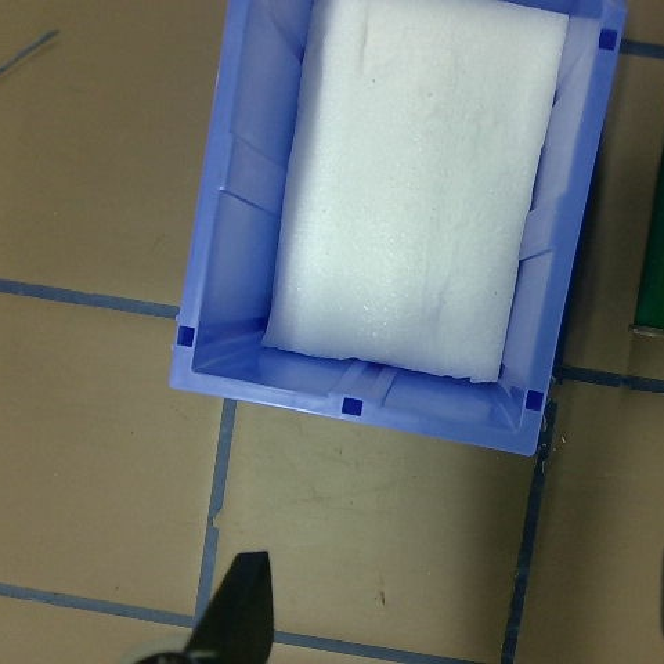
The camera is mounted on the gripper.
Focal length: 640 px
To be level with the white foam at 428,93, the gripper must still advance 29.9 cm.
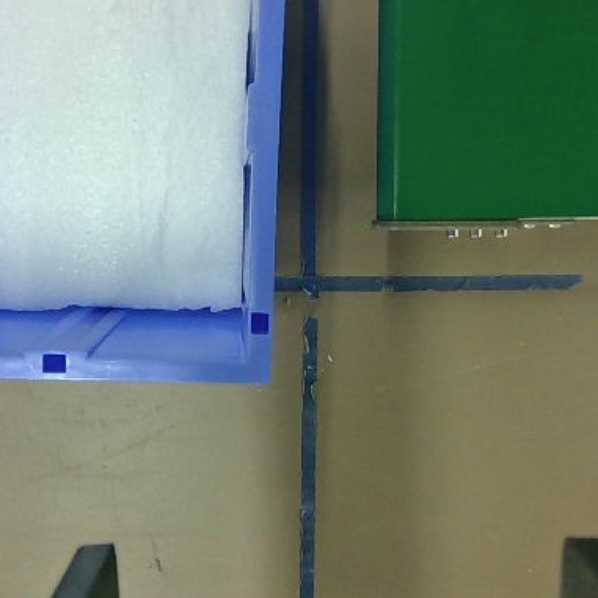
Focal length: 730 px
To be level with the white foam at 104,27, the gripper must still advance 28.4 cm.
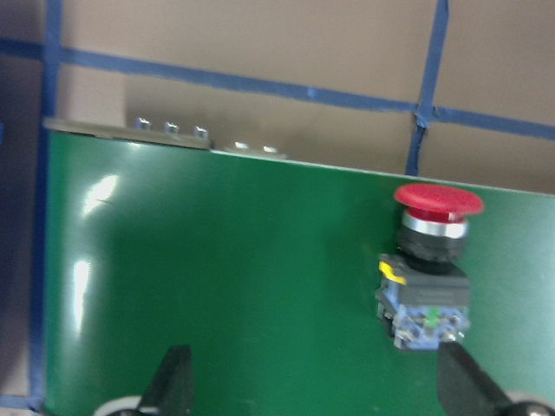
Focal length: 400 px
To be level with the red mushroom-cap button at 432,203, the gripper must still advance 5.0 cm.
